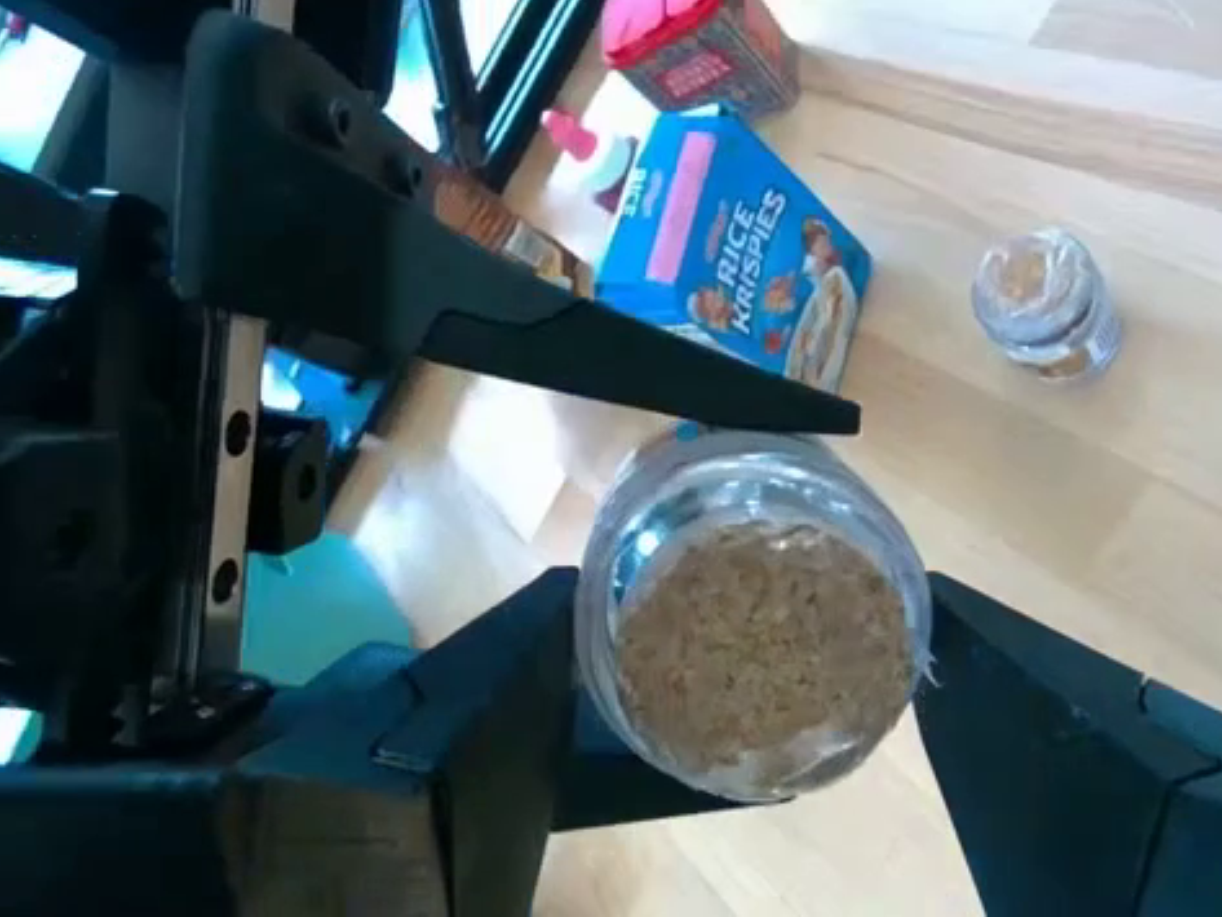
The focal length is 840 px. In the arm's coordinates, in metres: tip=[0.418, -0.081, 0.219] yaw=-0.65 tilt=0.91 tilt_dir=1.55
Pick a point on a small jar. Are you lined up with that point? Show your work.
Small jar: at (1045, 308)
Going straight down, the gripper lands at: (741, 605)
Error right in the picture: about 0.011 m
Error up in the picture: about 0.120 m
Picture right, in the arm's axes = (cos(yaw), sin(yaw)) = (cos(-0.65), sin(-0.65)) = (0.796, -0.605)
Picture up, in the arm's axes = (-sin(yaw), cos(yaw)) = (0.605, 0.796)
Move = error right * picture right + error up * picture up = 0.011 * (0.796, -0.605) + 0.120 * (0.605, 0.796) = (0.081, 0.089) m
New position = tip + move = (0.418, -0.081) + (0.081, 0.089) = (0.499, 0.008) m
Distance to move = sqrt(0.081^2 + 0.089^2) = 0.120 m
Lined up (within 0.02 m)? 0.120 >= 0.02, so no
